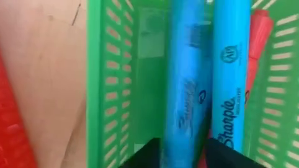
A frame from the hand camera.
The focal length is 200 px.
Q1. tcp to the red marker at x=257, y=43 along the approach axis, how far
Use metres. Round it.
A1. 0.02

Q2. Please give the horizontal and the vertical move that line up the jaws with the red marker at x=257, y=43. Use metres. Round it.
A2. 0.04 to the right, 0.05 up

